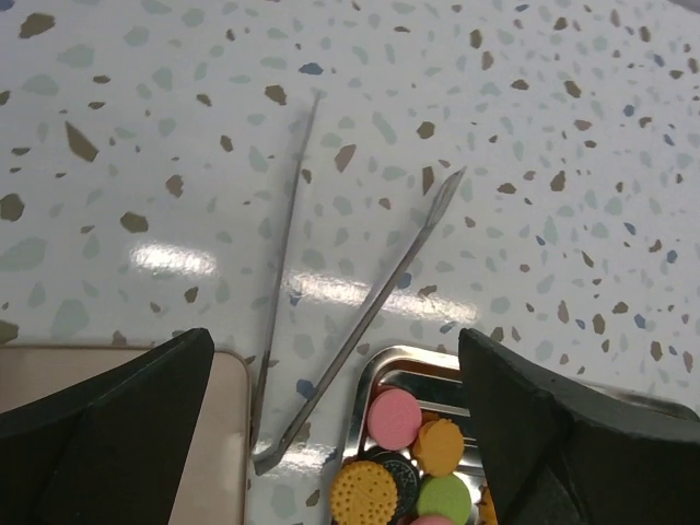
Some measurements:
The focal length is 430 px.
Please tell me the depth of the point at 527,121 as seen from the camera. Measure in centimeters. Approximately 40.4 cm.
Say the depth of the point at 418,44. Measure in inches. Approximately 15.1 in.
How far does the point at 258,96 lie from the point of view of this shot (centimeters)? Approximately 33.8 cm.
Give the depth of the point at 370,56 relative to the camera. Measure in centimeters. Approximately 36.9 cm.
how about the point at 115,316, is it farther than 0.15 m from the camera Yes.
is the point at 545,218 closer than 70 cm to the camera Yes.
